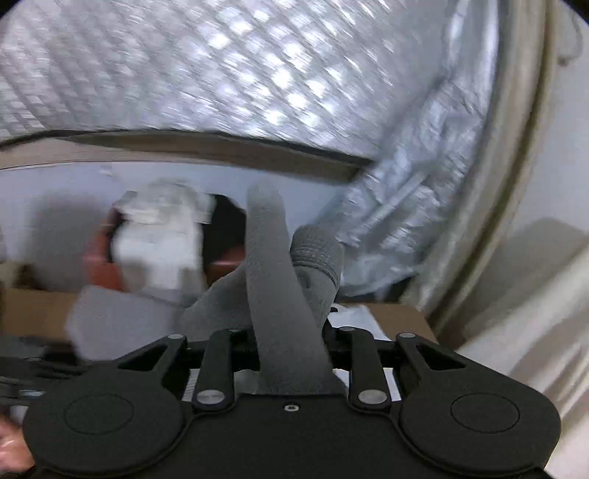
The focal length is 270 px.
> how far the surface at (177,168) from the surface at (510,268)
~122.2 cm
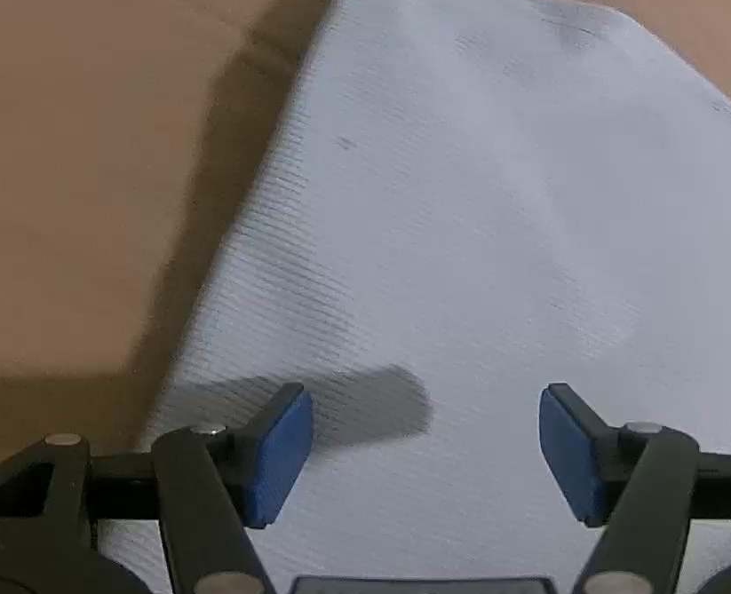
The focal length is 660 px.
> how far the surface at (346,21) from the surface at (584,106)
~10.6 cm
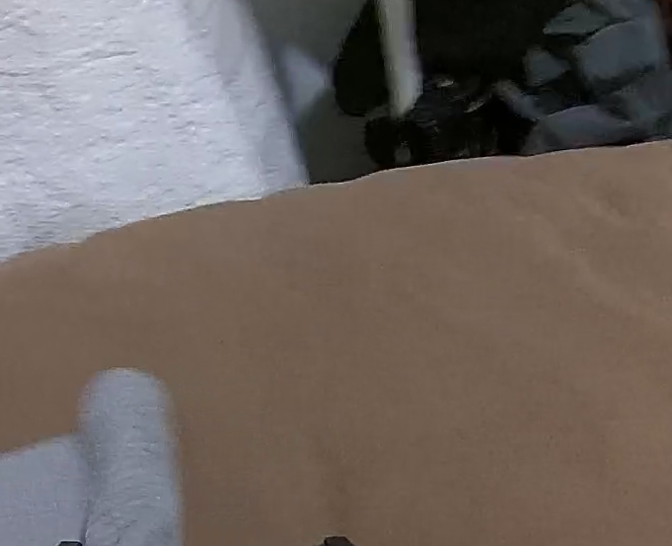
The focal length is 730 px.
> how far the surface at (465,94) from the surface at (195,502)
~48.9 cm
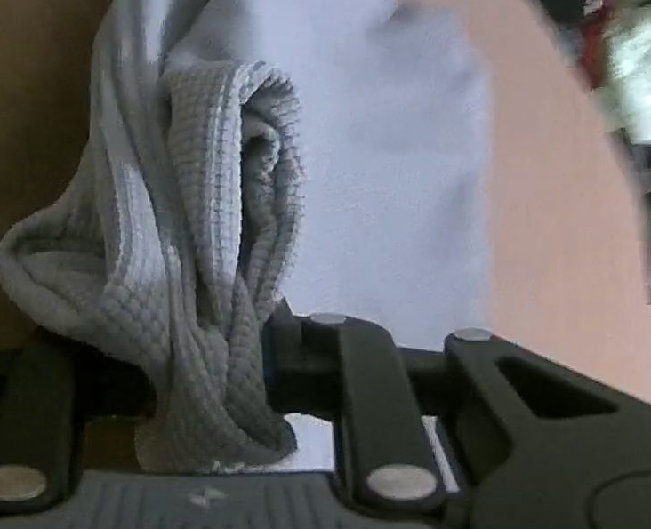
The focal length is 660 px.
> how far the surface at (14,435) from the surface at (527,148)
~58.0 cm
